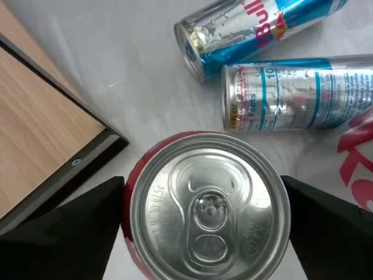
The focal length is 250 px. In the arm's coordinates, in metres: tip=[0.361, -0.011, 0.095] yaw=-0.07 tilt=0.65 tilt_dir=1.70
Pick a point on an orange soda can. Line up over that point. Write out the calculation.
Orange soda can: pixel (207, 206)
Spot straight below the gripper: (197, 186)
Error right in the picture ≈ 0.005 m
Error up in the picture ≈ -0.009 m
Picture right, in the arm's axes = (cos(yaw), sin(yaw)) = (cos(-0.07), sin(-0.07)) = (0.998, -0.070)
Picture up, in the arm's axes = (-sin(yaw), cos(yaw)) = (0.070, 0.998)
Move = error right * picture right + error up * picture up = 0.005 * (0.998, -0.070) + (-0.009) * (0.070, 0.998) = (0.004, -0.009) m
Goal = tip + move = (0.361, -0.011) + (0.004, -0.009) = (0.365, -0.020) m
Length of the move = sqrt(0.004^2 + (-0.009)^2) = 0.010 m
Lined up before moving (within 0.02 m)? 0.010 < 0.02, so yes
